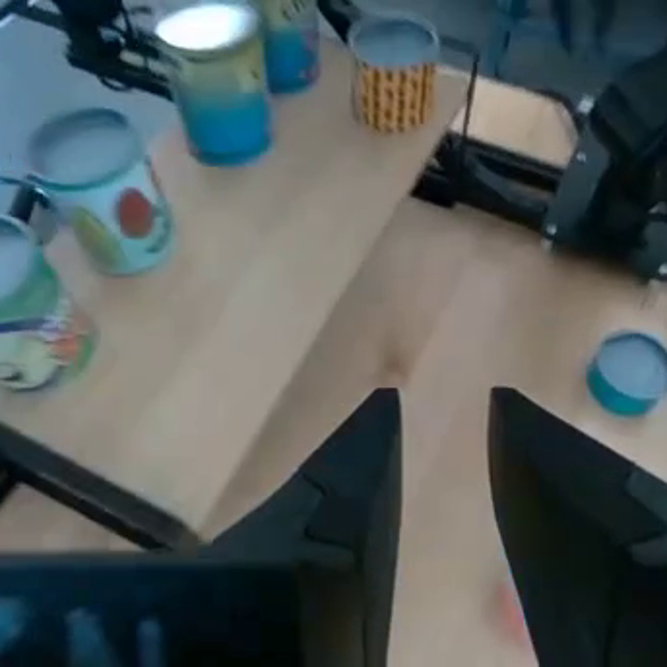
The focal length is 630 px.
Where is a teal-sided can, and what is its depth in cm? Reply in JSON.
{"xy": [210, 33], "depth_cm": 38.6}
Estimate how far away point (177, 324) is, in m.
0.39
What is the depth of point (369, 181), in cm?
45.1
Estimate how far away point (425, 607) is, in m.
0.44
